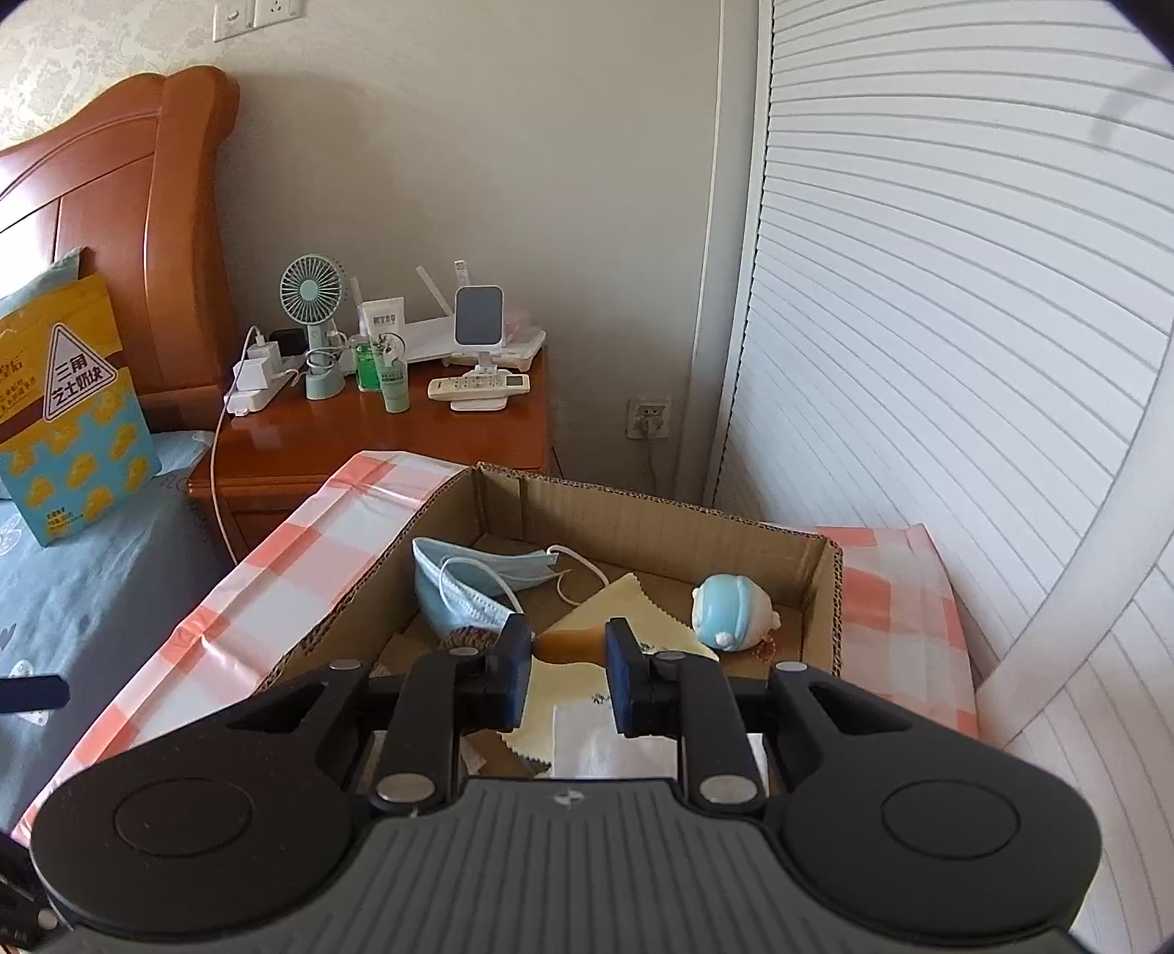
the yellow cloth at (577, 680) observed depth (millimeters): 298
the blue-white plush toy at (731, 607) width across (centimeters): 4.7
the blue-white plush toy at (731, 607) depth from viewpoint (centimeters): 29.8
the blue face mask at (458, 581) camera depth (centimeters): 30.5
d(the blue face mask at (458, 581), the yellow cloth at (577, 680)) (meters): 0.087
